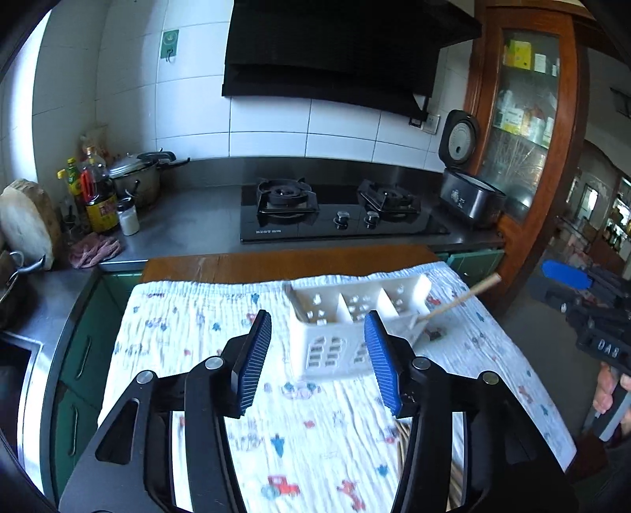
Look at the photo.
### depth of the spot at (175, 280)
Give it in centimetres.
Roughly 46.1cm.

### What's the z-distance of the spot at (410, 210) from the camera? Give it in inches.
Roughly 36.1in.

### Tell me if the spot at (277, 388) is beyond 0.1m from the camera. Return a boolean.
True

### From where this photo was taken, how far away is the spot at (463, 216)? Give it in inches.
Roughly 36.1in.

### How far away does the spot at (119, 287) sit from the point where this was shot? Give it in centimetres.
Roughly 52.7cm.

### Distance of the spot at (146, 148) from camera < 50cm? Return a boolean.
False

